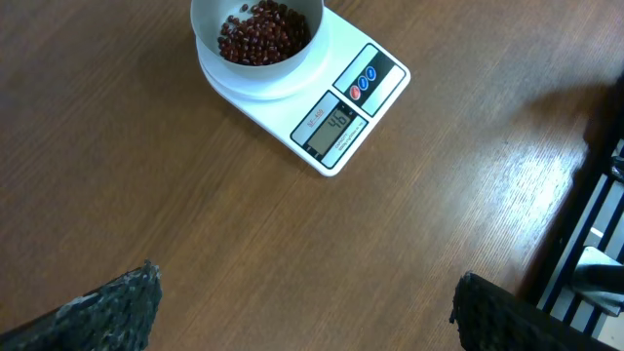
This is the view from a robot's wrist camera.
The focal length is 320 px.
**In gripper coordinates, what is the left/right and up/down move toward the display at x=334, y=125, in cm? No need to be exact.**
right 2 centimeters, down 3 centimeters

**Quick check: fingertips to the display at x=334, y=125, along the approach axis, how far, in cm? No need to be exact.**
about 25 centimeters

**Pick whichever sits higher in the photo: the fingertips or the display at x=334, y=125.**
the display at x=334, y=125

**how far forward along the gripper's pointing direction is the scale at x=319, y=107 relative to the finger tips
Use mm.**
about 260 millimeters

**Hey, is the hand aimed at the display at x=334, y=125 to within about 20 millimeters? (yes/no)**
no

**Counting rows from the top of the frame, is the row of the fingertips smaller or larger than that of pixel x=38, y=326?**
smaller

